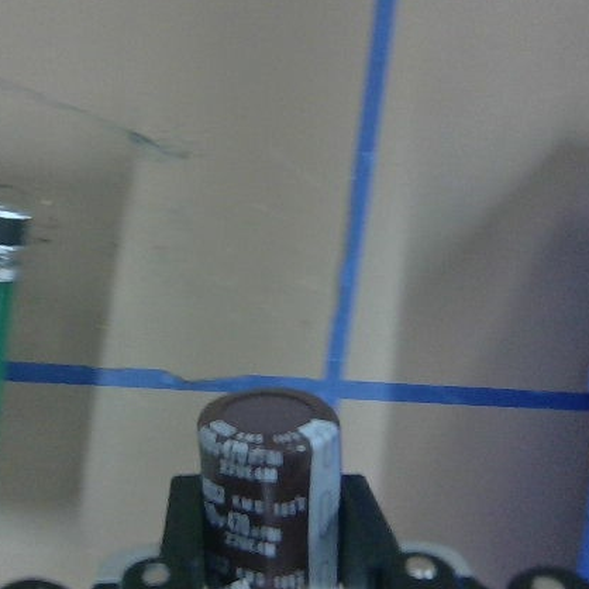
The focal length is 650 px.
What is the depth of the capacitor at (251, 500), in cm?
13.0
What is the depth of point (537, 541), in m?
0.346
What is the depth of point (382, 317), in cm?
31.3
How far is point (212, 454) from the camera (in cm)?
12.4
